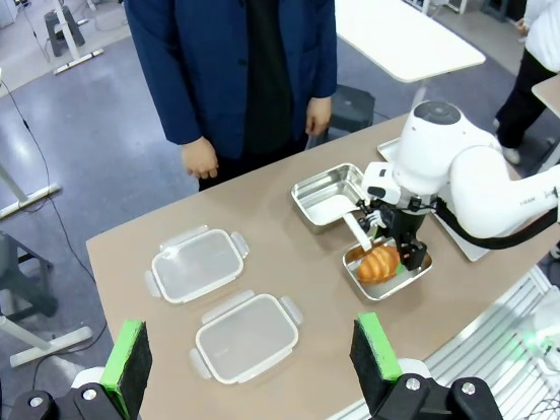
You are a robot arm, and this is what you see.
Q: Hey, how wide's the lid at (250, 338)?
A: 0.194 m
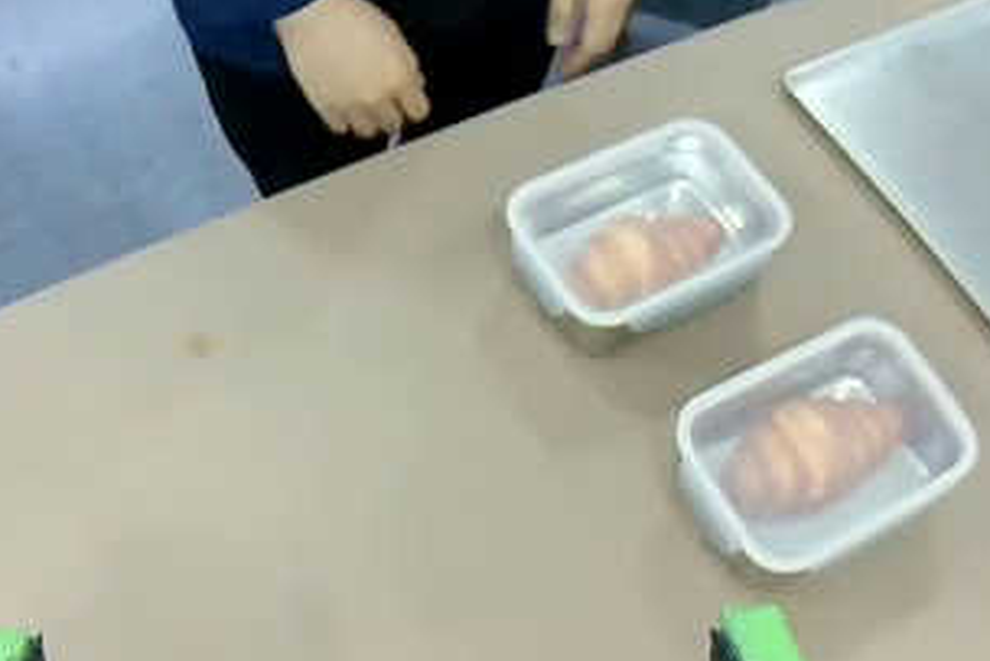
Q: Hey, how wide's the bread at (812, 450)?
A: 0.075 m
